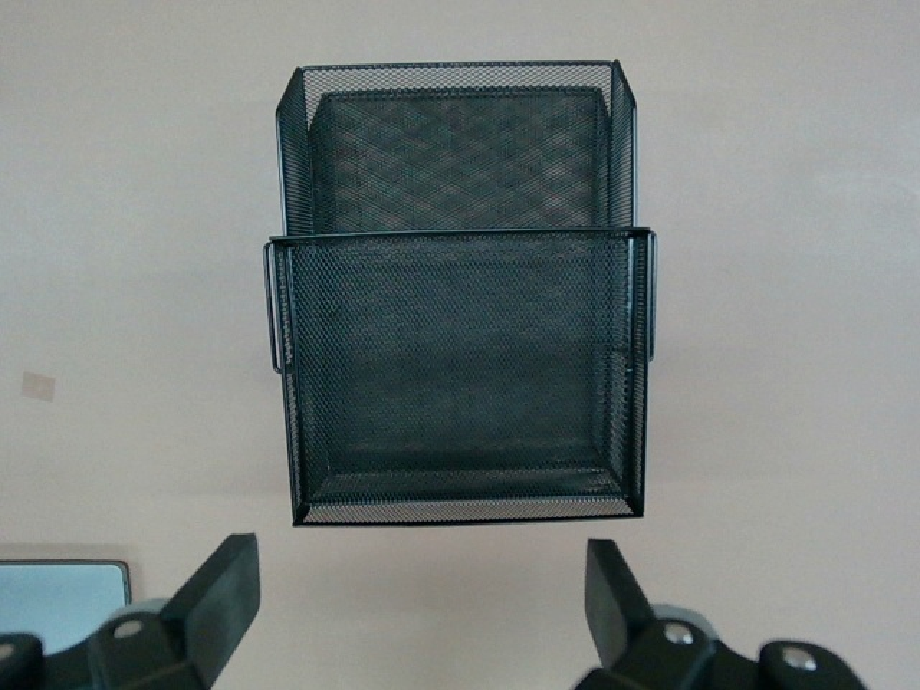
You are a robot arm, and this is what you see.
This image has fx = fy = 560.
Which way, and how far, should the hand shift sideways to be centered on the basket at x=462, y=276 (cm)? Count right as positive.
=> 1.3
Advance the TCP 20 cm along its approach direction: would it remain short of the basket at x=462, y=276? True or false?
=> True
